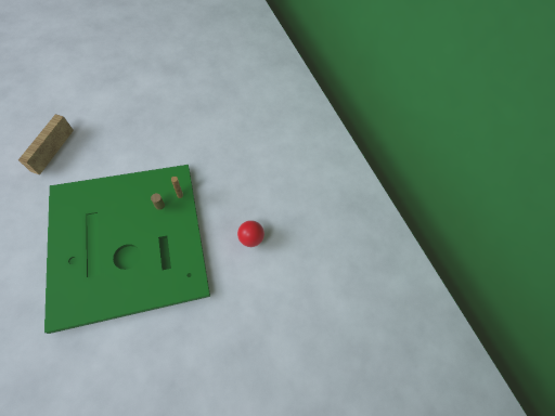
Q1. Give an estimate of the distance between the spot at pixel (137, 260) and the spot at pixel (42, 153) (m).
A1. 0.232 m.

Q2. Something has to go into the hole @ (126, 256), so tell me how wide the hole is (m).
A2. 0.037 m.

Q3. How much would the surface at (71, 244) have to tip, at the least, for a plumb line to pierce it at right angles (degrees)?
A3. 0°.

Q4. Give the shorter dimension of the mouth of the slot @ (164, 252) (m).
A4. 0.013 m.

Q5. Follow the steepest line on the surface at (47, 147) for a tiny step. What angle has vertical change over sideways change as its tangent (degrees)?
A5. 89°.

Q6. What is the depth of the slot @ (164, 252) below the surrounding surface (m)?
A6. 0.009 m.

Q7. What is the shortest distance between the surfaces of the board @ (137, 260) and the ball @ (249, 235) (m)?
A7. 0.054 m.

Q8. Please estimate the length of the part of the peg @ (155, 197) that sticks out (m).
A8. 0.026 m.

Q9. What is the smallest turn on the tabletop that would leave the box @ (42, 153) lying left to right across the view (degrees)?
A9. 73°.

